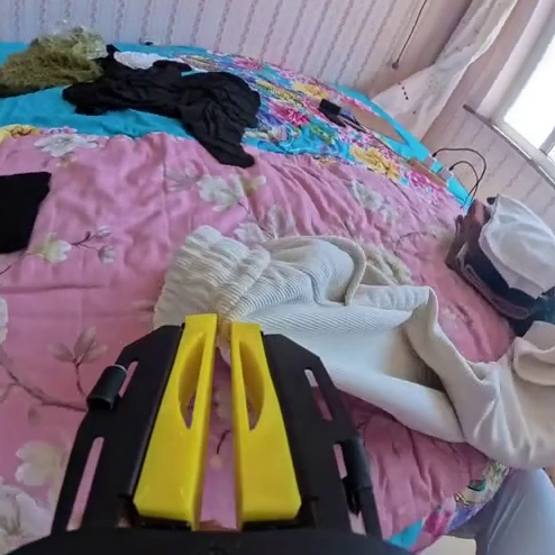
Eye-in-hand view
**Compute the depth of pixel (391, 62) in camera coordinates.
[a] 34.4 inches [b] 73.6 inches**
b

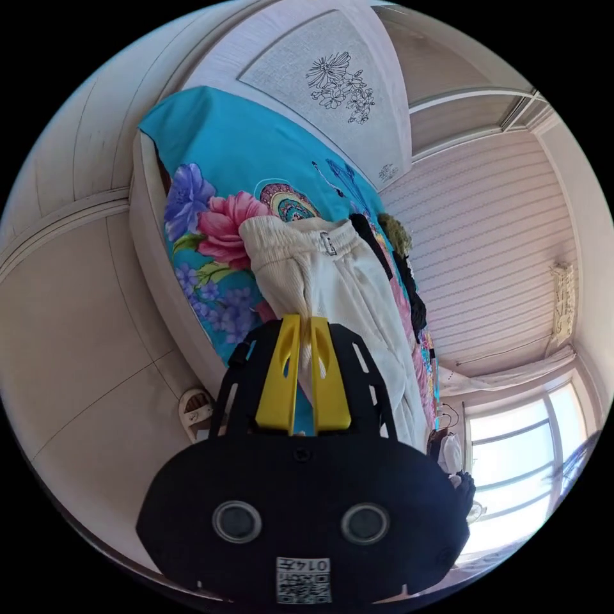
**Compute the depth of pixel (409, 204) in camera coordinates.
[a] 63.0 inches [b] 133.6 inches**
a

